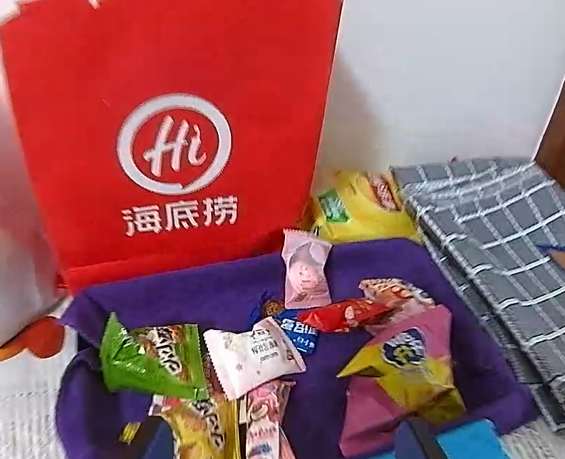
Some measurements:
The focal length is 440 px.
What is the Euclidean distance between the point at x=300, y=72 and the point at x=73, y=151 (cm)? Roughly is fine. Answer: about 17 cm
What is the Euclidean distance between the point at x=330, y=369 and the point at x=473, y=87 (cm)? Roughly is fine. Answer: about 41 cm
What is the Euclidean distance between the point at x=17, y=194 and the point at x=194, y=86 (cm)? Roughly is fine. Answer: about 22 cm
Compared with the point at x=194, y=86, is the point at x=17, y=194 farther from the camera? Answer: yes
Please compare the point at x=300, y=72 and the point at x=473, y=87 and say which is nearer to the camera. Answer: the point at x=300, y=72
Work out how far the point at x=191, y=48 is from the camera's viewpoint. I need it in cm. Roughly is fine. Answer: about 27 cm
